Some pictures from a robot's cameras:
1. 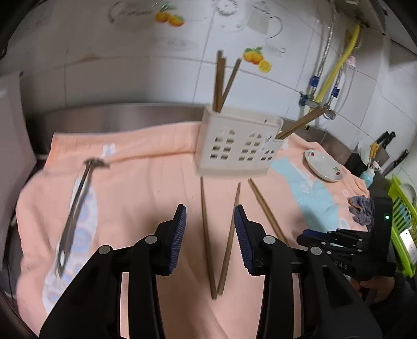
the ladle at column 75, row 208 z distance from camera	0.196 meters.
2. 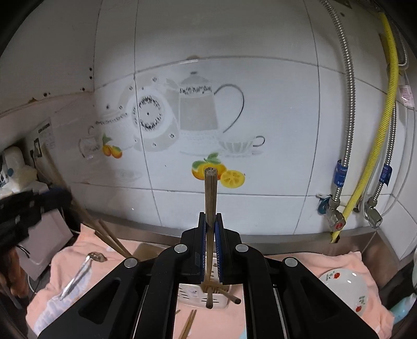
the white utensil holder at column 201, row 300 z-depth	0.254 meters.
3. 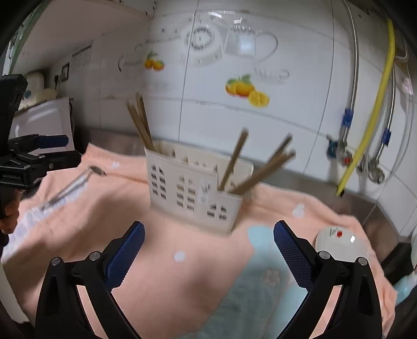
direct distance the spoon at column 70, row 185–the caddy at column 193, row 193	0.366 meters.
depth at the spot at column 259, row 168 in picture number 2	0.275 meters.
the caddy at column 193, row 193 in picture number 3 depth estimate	0.273 meters.
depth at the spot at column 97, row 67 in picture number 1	0.230 meters.
